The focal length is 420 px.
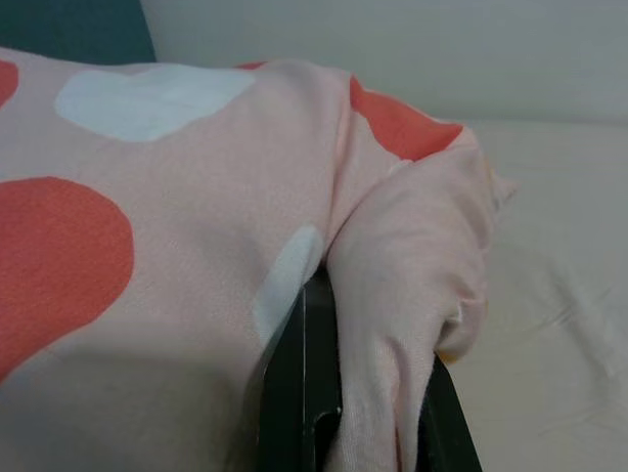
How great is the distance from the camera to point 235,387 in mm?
77

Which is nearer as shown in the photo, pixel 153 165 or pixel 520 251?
pixel 153 165

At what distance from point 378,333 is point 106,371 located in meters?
0.047

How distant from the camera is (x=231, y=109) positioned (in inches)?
4.44

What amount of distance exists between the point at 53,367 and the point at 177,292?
2.3 cm

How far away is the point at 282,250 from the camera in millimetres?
92

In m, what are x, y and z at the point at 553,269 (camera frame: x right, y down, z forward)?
(0.301, 0.042, 0.517)

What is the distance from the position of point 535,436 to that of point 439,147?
0.355m

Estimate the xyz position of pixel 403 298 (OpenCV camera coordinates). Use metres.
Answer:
(0.016, 0.011, 0.073)

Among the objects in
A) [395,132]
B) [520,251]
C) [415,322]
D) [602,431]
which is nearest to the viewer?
[415,322]

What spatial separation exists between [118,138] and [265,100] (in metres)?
0.043

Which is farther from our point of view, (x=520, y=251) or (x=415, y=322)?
(x=520, y=251)

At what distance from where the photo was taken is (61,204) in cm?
8.0

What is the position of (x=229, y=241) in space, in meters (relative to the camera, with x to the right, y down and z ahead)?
(-0.018, 0.001, 0.088)

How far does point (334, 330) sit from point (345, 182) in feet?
0.157

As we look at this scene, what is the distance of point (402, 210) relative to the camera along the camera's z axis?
0.101 m

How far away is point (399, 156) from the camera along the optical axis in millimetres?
128

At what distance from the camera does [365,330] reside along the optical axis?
7.1 cm

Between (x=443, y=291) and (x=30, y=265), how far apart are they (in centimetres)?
7.6

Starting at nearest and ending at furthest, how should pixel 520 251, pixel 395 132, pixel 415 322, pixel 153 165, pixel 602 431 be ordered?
1. pixel 415 322
2. pixel 153 165
3. pixel 395 132
4. pixel 602 431
5. pixel 520 251

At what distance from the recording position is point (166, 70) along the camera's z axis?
124 millimetres

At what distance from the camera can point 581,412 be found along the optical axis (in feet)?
1.284

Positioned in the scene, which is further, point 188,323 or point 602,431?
point 602,431
